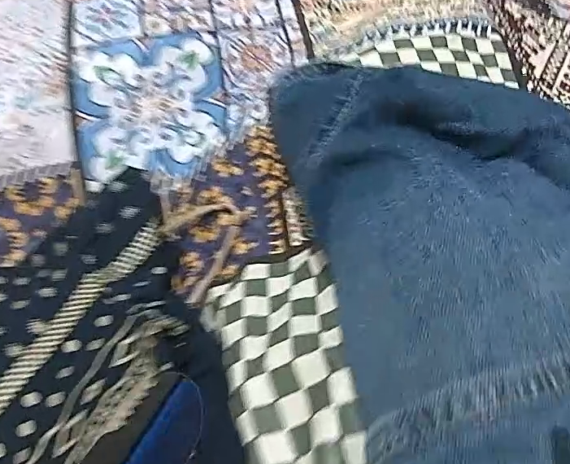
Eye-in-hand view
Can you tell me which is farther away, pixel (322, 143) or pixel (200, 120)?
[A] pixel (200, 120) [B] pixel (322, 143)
[A]
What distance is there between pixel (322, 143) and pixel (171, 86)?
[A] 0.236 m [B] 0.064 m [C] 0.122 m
[A]
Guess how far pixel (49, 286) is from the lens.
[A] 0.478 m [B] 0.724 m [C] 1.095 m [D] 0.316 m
[D]
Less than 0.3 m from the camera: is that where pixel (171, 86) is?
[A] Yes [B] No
[B]
